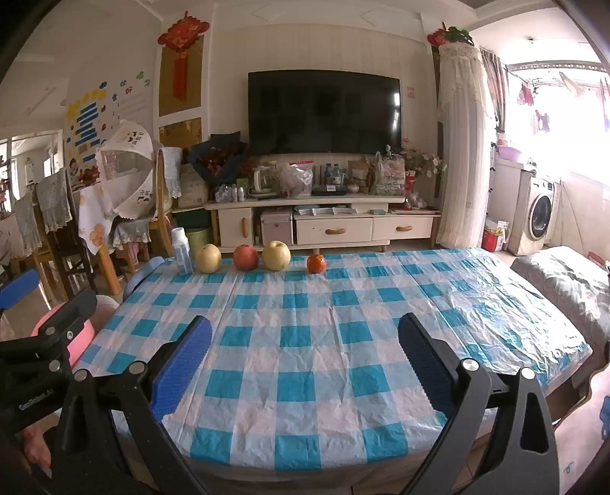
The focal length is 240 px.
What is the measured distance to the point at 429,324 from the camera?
41.7 cm

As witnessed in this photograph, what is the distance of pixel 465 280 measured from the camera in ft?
1.816

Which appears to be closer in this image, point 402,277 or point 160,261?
point 402,277

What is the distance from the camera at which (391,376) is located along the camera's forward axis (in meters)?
0.316

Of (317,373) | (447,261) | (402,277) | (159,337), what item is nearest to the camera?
(317,373)

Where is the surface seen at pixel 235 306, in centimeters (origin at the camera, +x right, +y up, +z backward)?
(-16.0, -12.1, -49.7)

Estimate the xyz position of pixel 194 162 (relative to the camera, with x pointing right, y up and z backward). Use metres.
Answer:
(-0.806, 0.643, -1.466)

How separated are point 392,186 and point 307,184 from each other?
2.062 feet

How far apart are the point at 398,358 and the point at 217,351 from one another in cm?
31.6

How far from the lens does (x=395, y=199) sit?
162.6 centimetres

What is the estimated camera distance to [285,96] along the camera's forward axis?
1486 millimetres

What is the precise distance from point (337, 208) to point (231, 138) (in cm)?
97.5

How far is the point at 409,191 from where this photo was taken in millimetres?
1651

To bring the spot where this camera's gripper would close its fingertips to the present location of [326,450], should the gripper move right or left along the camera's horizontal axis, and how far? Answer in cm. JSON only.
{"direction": "right", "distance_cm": 2.3}

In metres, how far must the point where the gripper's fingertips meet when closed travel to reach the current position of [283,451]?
0.228

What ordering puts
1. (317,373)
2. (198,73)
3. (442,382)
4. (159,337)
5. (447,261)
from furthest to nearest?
(198,73) → (447,261) → (159,337) → (317,373) → (442,382)

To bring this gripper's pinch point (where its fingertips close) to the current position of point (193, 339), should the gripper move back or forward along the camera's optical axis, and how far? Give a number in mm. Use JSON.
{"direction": "back", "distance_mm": 40}

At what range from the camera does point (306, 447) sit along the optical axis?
218 millimetres

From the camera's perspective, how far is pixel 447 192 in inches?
62.51

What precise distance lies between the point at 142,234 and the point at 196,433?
5.183ft

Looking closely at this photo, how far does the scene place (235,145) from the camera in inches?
61.66

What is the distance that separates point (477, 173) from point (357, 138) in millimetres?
998

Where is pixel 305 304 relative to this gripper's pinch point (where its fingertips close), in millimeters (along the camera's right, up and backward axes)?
(-3, -79, -376)

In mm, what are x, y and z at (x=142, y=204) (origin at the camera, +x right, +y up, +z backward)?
(-1109, 324, -1284)

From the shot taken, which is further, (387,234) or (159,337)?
(387,234)

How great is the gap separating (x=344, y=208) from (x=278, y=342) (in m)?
1.414
